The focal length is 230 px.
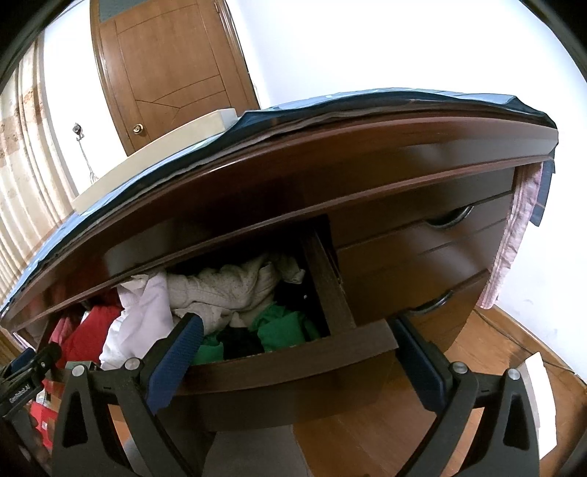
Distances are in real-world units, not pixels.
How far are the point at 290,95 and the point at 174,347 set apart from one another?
1.341 meters

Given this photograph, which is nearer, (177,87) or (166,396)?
(166,396)

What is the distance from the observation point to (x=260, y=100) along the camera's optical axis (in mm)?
1373

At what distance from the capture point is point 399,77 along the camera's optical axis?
0.478 m

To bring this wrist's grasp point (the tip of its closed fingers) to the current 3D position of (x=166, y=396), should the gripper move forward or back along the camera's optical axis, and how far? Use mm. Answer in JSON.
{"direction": "back", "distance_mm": 68}

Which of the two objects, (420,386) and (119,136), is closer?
(420,386)

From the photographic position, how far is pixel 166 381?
0.065 meters

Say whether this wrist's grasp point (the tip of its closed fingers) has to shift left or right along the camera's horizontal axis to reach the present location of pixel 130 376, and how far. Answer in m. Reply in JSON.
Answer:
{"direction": "left", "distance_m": 0.057}

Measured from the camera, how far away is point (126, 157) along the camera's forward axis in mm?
1076

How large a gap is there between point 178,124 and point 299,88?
830 millimetres

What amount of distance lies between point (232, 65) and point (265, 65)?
1.028 ft

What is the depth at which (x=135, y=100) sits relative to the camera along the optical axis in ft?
3.023

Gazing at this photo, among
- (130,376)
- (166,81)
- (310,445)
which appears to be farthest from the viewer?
(166,81)

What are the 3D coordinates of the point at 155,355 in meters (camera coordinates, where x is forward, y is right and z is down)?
(0.069, -0.055, 0.040)

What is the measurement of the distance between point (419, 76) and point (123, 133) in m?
1.595

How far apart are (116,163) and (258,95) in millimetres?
1111

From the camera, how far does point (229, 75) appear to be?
1169mm

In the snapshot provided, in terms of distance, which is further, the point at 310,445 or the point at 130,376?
the point at 310,445

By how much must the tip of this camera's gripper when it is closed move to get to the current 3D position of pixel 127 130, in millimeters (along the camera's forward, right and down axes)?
(864, -1089, -825)

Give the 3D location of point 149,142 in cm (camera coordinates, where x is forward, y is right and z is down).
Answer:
(112.4, -96.0, -72.0)

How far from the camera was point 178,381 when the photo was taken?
76 millimetres

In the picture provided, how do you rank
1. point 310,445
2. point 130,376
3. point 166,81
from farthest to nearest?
point 166,81 > point 310,445 > point 130,376

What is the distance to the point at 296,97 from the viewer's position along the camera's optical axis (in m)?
1.015

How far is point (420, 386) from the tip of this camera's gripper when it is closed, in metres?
0.080

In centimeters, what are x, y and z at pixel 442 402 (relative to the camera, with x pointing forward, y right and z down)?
(5.0, 4.8, 4.9)

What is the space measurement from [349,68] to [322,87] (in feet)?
0.713

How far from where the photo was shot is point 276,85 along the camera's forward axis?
3.605ft
